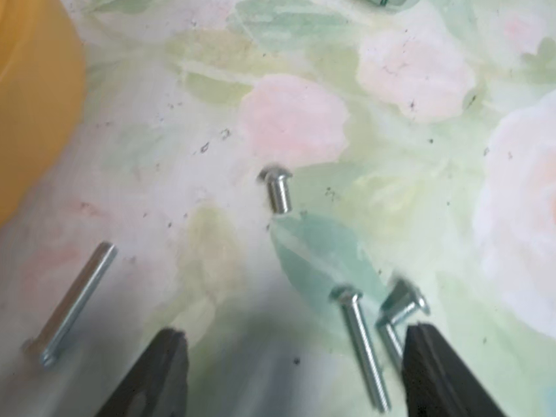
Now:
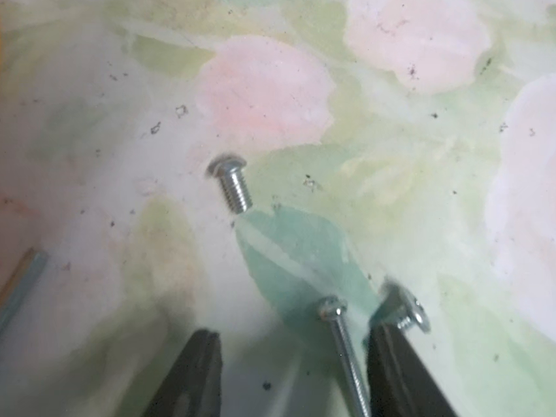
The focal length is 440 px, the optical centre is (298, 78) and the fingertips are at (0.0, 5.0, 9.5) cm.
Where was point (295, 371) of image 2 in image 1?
[320, 349]
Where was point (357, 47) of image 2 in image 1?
[367, 84]
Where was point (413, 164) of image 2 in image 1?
[414, 180]
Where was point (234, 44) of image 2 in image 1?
[268, 81]
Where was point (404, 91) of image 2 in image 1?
[405, 121]
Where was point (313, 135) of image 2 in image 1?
[332, 155]
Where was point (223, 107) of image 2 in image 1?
[259, 131]
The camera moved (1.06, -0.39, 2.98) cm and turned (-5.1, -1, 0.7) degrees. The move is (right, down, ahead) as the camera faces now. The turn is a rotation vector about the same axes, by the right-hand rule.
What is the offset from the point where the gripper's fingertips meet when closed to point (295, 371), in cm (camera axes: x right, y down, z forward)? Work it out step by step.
In image 1: (320, 349)
Lens distortion: small
Without the rotation = (320, 349) rotated by (5.1, 1, -0.7) degrees = (329, 298)
Parallax in y = 298 - 371 = -73 px
Pixels from centre = 298 - 78 = 220 px
Depth = (focal length * move down - pixels from centre * move ahead) / parallax = (440 * (-0.39) - 220 * 2.98) / (-73) = (-171.6 - 655.6) / (-73) = -827.2 / (-73) = 11.3 cm
Right of the camera: about 0.0 cm
Down from the camera: about 7.0 cm
Offset = (right, down, depth) - fingertips = (0.0, 7.0, 11.3) - (0.0, 5.0, 9.5) = (0.0, 2.0, 1.8) cm
Between the fingers? no
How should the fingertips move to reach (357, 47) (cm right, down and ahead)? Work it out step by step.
In image 1: (367, 84)
Lens distortion: small
Without the rotation = (367, 84) rotated by (5.1, 1, -0.7) degrees = (375, 44)
Parallax in x = 375 - 357 = 18 px
Pixels from centre = 375 - 298 = 77 px
Depth = (focal length * move right - pixels from centre * move ahead) / parallax = (440 * 1.06 - 77 * 2.98) / 18 = (466.4 - 229.46) / 18 = 236.94 / 18 = 13.2 cm
Right of the camera = (x - centre x) * depth / focal length = (357 - 298) * 13.2 / 440 = 1.8 cm
Down from the camera = (y - centre y) * depth / focal length = (47 - 78) * 13.2 / 440 = -0.9 cm
Offset = (right, down, depth) - fingertips = (1.8, -0.9, 13.2) - (0.0, 5.0, 9.5) = (1.8, -5.9, 3.7) cm
Between the fingers? no
